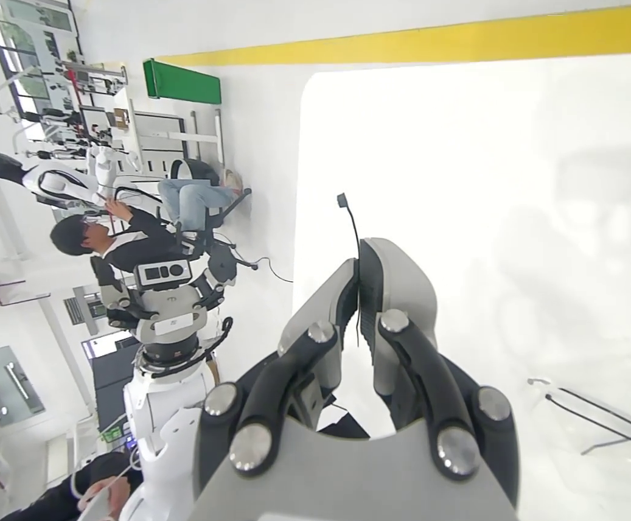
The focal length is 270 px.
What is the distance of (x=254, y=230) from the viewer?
2393 millimetres

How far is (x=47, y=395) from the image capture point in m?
5.727

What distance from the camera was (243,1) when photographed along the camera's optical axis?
1.775 metres

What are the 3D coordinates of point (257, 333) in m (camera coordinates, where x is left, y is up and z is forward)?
(0.552, -0.726, 2.864)

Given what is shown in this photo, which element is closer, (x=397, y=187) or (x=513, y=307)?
(x=513, y=307)

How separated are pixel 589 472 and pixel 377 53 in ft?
4.418

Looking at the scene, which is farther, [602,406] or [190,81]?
[190,81]

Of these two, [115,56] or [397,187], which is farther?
[115,56]

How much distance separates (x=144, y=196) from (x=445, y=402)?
9.810 ft

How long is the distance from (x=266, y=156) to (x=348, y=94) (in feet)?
5.590

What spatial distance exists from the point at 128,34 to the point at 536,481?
222.55 inches

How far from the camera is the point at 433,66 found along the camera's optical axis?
26.5 centimetres

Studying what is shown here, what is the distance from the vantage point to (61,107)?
5.213 meters

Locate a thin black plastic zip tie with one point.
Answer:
(342, 200)

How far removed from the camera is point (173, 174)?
113.95 inches

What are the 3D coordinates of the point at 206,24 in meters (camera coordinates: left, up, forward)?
(0.822, 1.851, 2.252)

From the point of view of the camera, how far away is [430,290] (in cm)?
9.6

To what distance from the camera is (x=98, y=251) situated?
79.61 inches
